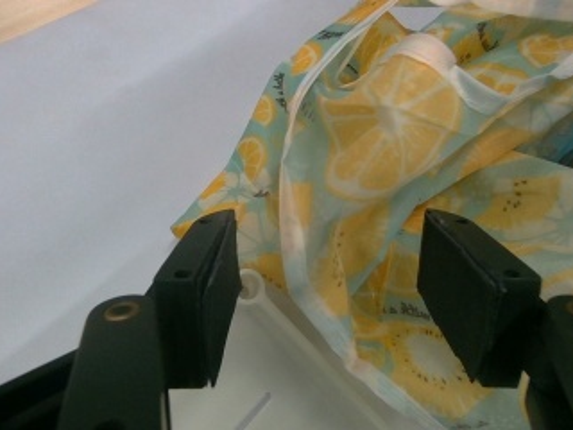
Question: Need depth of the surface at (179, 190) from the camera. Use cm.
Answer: Maybe 22.7 cm.

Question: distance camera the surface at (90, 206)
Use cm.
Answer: It's about 21.2 cm away.

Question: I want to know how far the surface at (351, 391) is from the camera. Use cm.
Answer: Maybe 20.5 cm.

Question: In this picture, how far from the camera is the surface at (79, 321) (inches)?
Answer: Its depth is about 7.6 in.

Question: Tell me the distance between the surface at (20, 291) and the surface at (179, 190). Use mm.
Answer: Somewhere around 93 mm.

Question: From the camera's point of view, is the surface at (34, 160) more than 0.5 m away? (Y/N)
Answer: N

